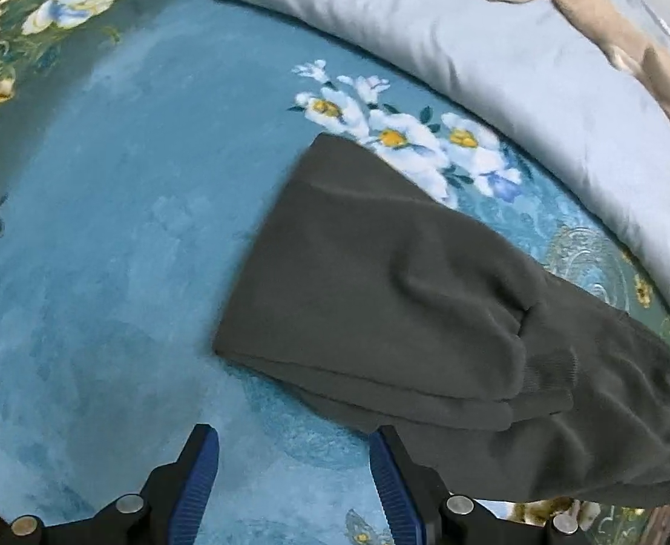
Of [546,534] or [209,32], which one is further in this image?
[209,32]

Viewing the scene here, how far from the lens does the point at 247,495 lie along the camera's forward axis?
24.1cm

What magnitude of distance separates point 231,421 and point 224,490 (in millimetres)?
57

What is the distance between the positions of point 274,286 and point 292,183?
0.078m

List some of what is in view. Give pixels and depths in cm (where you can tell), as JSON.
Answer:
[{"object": "bed", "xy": [91, 248], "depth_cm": 24.3}, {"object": "pale blue flowered quilt", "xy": [496, 30]}]

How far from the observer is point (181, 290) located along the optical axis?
25.4 cm

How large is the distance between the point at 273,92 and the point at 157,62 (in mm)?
116

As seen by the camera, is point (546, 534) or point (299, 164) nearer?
point (546, 534)

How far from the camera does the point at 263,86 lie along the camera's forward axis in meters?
0.295

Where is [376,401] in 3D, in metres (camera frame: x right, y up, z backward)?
(0.030, -0.088, -0.245)

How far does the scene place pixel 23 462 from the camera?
7.81 inches

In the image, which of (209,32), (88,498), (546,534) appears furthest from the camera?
(209,32)

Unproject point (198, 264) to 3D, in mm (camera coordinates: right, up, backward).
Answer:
(-99, 8, -260)

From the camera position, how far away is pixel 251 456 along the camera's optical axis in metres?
0.246

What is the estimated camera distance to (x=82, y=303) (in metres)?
0.235

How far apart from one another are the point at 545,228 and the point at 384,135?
18.5cm

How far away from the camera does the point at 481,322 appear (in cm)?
25.2

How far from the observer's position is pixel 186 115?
27.6 centimetres
